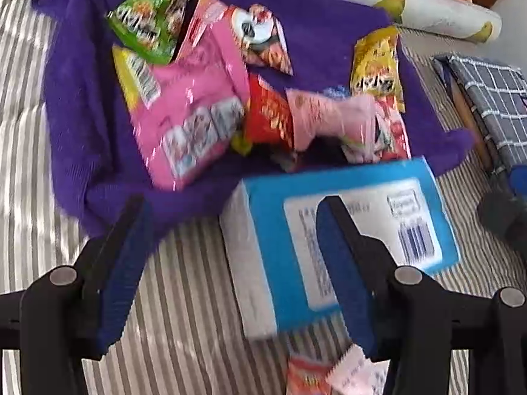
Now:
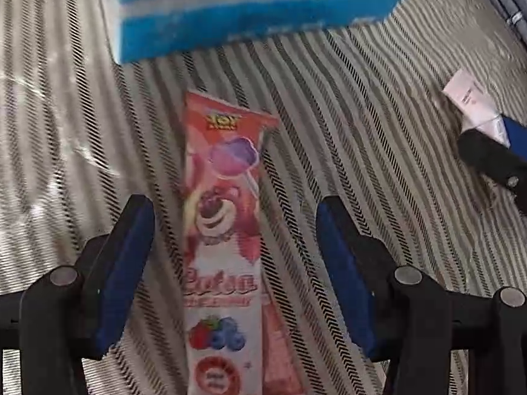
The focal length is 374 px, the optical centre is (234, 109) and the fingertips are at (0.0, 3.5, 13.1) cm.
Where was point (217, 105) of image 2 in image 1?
[306, 364]
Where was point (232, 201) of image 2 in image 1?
out of view
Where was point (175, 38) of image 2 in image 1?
[284, 322]
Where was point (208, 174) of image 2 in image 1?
out of view
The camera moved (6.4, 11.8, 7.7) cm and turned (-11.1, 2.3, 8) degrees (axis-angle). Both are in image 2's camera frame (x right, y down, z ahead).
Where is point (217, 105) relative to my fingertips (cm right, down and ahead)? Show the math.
Same point in image 1: (306, 364)
Lens distortion: too large to triangulate
Estimated depth ~ 14.7 cm
Right of the camera = (x - centre x) * depth / focal length = (217 - 234) * 14.7 / 374 = -0.7 cm
Down from the camera = (y - centre y) * depth / focal length = (105 - 109) * 14.7 / 374 = -0.2 cm
From the fingertips = (right, down, depth) - fingertips = (-0.7, -0.2, 14.7) - (0.0, 3.5, 13.1) = (-0.7, -3.7, 1.6) cm
Between the fingers? no
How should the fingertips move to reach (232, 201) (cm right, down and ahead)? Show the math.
Same point in image 1: out of view, so can't triangulate
Estimated depth ~ 11.2 cm
Right of the camera = (x - centre x) * depth / focal length = (232 - 234) * 11.2 / 374 = -0.1 cm
Down from the camera = (y - centre y) * depth / focal length = (201 - 109) * 11.2 / 374 = 2.8 cm
From the fingertips = (right, down, depth) - fingertips = (-0.1, 2.8, 11.2) - (0.0, 3.5, 13.1) = (-0.1, -0.7, -1.9) cm
Between the fingers? maybe
